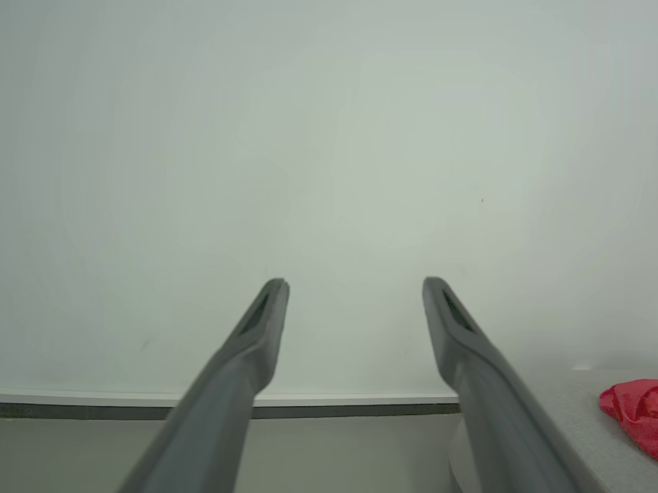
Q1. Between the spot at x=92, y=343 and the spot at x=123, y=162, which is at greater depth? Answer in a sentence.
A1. The spot at x=92, y=343 is farther.

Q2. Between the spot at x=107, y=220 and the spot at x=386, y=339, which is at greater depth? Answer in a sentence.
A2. The spot at x=386, y=339 is farther.

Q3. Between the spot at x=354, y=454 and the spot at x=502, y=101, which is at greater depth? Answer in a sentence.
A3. The spot at x=354, y=454 is farther.

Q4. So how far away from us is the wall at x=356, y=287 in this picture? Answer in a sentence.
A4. It's roughly 702 mm from the lens.

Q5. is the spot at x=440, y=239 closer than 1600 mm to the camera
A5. yes

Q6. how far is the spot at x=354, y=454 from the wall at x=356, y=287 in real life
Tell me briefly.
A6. Looks like 392 mm.

